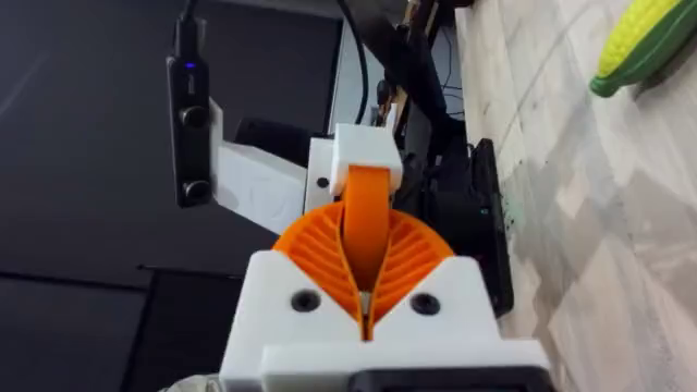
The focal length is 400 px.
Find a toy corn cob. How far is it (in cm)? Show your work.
Pixel: (648, 44)
Opposite edges: (618, 23), (665, 64)
Apparent size = √((665 − 618)² + (64 − 23)²) = 62 px
Physical size ≈ 3.4 cm
Distance from the camera = focal length × physical size ÷ apparent size = 400 × 3.4 ÷ 62 = 21.9 cm
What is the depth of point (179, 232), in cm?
246.6
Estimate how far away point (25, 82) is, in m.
2.824
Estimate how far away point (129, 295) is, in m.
2.277
